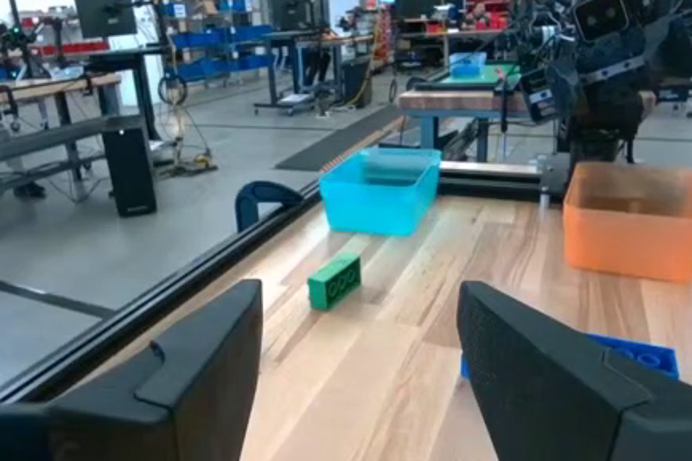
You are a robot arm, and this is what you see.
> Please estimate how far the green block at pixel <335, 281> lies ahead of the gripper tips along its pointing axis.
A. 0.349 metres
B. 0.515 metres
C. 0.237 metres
A
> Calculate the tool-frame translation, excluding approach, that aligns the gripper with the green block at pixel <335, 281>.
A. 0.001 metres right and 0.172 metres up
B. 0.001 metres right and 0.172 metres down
B
